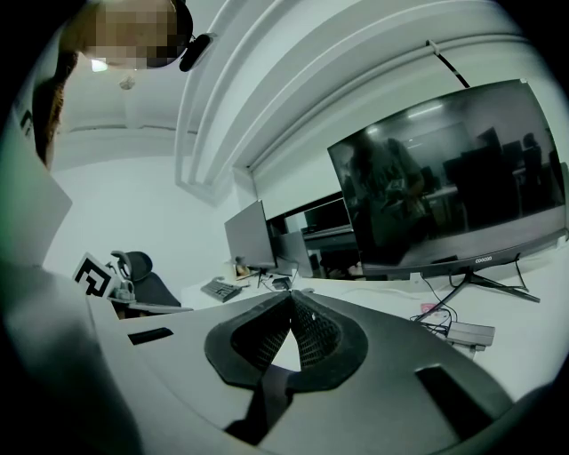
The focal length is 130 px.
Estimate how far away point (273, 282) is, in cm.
61.5
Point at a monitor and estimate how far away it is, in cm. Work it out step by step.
Location: (245, 229)
Edges: (242, 211), (255, 267)
Span in the image = sqrt((255 - 242)^2 + (267 - 211)^2) = 57 px
True span: about 35.6 cm
Distance from the camera = focal length * true span / span in the image = 130 * 35.6 / 57 = 81.2 cm
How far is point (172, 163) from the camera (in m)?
1.434
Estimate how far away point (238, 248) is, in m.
0.920
